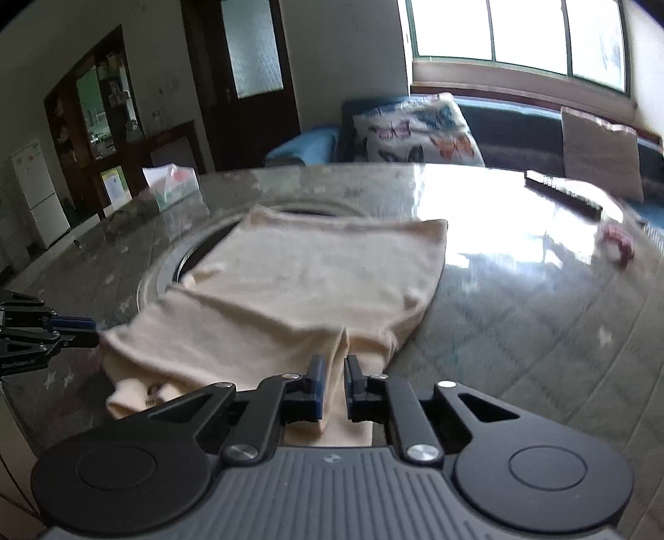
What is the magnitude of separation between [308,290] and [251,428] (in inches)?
8.92

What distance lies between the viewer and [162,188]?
0.552m

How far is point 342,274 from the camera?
0.992ft

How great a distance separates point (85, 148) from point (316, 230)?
4.452 meters

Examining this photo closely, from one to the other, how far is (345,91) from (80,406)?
6.787 feet

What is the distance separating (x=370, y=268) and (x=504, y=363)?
0.510 ft

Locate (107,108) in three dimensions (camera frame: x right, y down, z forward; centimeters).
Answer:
(-244.3, -195.8, 227.9)

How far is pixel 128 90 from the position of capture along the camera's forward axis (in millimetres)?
2254

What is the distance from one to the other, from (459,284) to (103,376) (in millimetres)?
354

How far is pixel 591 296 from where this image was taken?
0.229m

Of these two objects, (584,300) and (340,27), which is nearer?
(584,300)

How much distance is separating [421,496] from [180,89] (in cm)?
285.0

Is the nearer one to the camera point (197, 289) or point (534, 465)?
point (534, 465)

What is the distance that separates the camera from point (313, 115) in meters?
1.875

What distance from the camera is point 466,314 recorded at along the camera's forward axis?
0.790 feet

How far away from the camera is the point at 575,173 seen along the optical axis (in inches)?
49.08

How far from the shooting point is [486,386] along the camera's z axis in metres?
0.185

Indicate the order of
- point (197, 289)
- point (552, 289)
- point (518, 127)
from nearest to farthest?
point (552, 289) < point (197, 289) < point (518, 127)

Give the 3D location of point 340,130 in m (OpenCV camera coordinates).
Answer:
(0.051, -0.938, 1.680)

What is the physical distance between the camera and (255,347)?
0.228 meters

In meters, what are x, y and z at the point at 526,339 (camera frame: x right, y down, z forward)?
(0.155, 0.040, 0.209)

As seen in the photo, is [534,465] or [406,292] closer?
[534,465]

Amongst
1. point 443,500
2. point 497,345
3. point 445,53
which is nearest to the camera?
point 443,500
